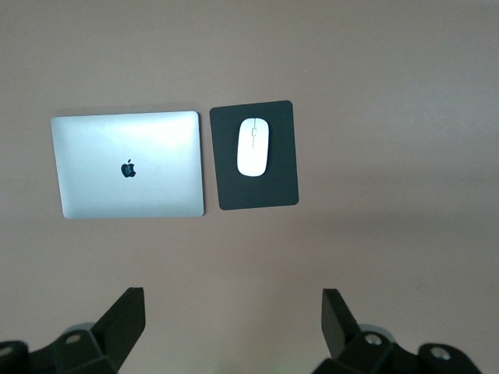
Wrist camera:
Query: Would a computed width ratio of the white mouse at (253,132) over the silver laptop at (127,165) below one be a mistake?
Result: No.
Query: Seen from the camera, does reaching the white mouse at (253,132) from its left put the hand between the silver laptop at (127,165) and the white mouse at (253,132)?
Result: Yes.
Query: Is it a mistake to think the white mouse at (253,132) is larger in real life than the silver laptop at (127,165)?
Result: Yes.
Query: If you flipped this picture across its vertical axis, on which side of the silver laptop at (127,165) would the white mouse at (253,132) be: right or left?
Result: Left.
